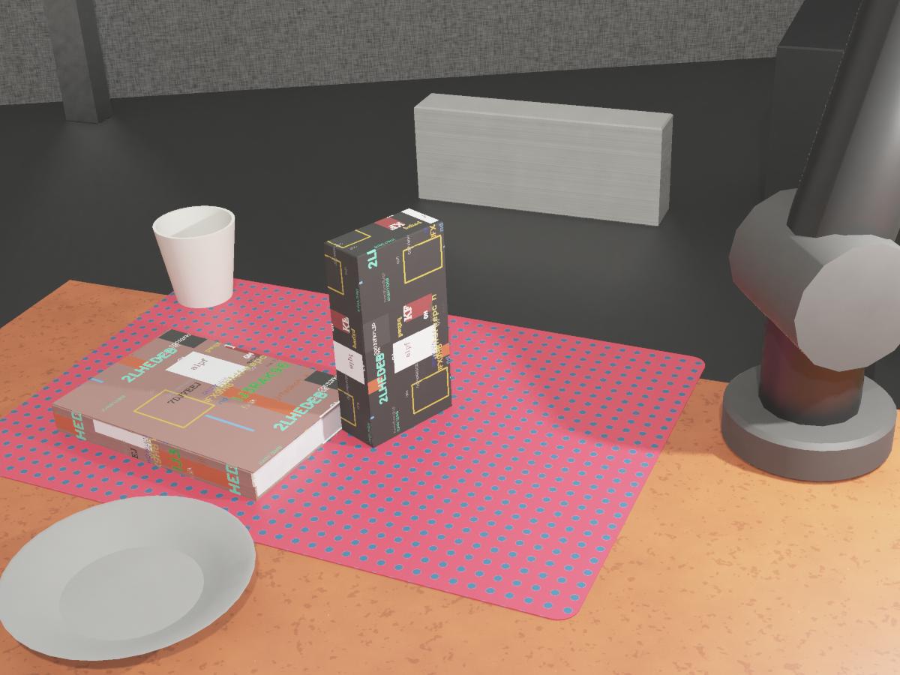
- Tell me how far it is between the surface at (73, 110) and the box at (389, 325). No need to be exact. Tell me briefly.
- Around 350 cm, point to point.
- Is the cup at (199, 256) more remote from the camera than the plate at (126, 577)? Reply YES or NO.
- YES
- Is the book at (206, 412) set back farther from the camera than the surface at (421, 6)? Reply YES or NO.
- NO
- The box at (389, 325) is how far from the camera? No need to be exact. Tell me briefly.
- Estimated at 98 cm.
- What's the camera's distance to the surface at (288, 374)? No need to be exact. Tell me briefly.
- Looks like 108 cm.
